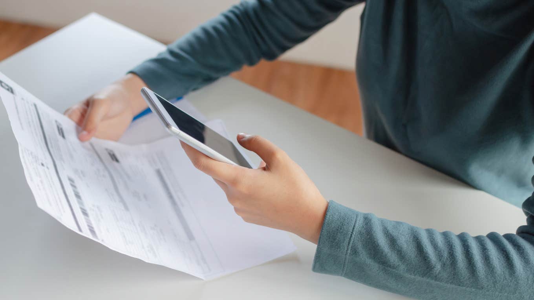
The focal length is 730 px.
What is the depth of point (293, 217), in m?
0.707
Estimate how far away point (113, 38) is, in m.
1.005
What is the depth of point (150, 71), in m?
0.897
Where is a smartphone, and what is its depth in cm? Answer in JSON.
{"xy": [193, 131], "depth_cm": 67.5}
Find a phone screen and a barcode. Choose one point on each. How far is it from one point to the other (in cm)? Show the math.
Phone screen: pixel (203, 133), depth ~ 70.0 cm
Barcode: pixel (83, 208), depth ~ 69.3 cm
Offset across the image ~ 13.5 cm
Depth offset = 70.0 - 69.3 = 0.7 cm
Total distance = sqrt(offset across the image**2 + depth offset**2) = sqrt(13.5**2 + 0.7**2) = 13.5 cm
